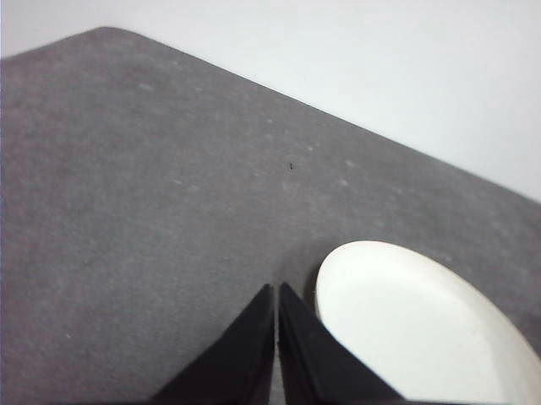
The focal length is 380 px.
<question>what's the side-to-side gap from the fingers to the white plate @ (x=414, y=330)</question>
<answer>Probably 4.5 in right.</answer>
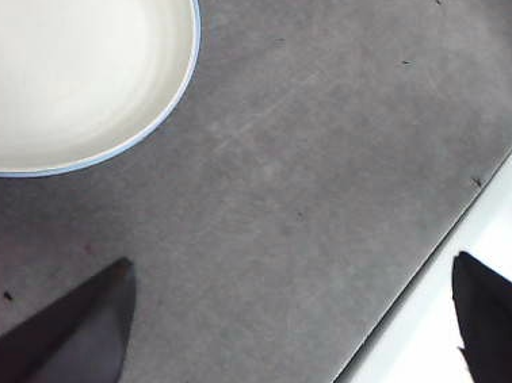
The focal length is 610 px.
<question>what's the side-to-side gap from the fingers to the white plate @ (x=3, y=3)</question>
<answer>Probably 6.2 in left.</answer>
